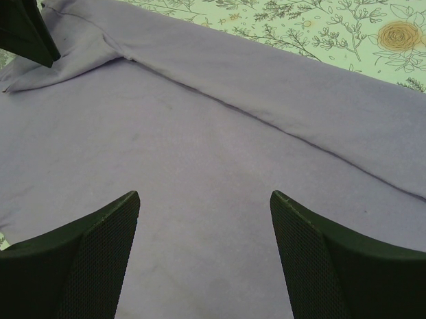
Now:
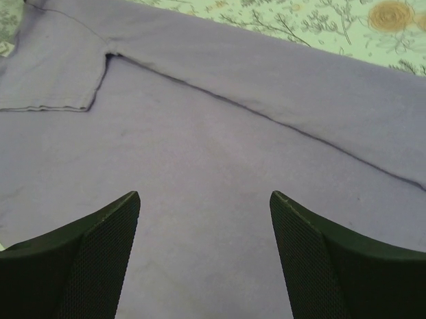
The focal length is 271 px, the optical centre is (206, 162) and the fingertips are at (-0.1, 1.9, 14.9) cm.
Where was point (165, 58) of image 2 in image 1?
[178, 66]
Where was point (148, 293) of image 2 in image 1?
[153, 297]
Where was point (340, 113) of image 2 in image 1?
[349, 127]
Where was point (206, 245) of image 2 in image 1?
[213, 251]
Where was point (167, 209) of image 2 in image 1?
[176, 214]
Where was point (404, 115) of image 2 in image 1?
[411, 131]
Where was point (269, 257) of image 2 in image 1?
[275, 265]
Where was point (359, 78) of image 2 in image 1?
[368, 94]
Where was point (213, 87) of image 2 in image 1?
[225, 97]
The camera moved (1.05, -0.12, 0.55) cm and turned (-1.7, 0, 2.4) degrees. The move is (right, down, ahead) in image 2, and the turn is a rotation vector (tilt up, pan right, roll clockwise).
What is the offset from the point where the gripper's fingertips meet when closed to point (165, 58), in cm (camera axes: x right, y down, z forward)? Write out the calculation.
Same point in image 1: (178, 66)
Lens distortion: small
With the camera's turn undone = (178, 66) rotated by (1.7, 0, -2.4) degrees = (173, 58)
Shift in x = 173 - 165 = 8 px, too small to triangulate
Depth by eye ≈ 33.9 cm
Right of the camera = (x - centre x) × depth / focal length = (165 - 206) × 33.9 / 271 = -5.1 cm
Down from the camera = (y - centre y) × depth / focal length = (58 - 162) × 33.9 / 271 = -13.0 cm
Offset = (right, down, depth) - fingertips = (-5.1, -13.0, 33.9) - (-0.1, 1.9, 14.9) = (-5.0, -14.9, 19.0) cm
Between the fingers? no
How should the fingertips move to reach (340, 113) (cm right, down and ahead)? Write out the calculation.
Same point in image 1: (349, 127)
Lens distortion: small
With the camera's turn undone = (349, 127) rotated by (1.7, 0, -2.4) degrees = (348, 113)
Shift in x = 348 - 340 = 8 px, too small to triangulate
Depth by eye ≈ 25.7 cm
Right of the camera = (x - centre x) × depth / focal length = (340 - 206) × 25.7 / 271 = 12.7 cm
Down from the camera = (y - centre y) × depth / focal length = (113 - 162) × 25.7 / 271 = -4.6 cm
Offset = (right, down, depth) - fingertips = (12.7, -4.6, 25.7) - (-0.1, 1.9, 14.9) = (12.8, -6.5, 10.8) cm
Between the fingers? no
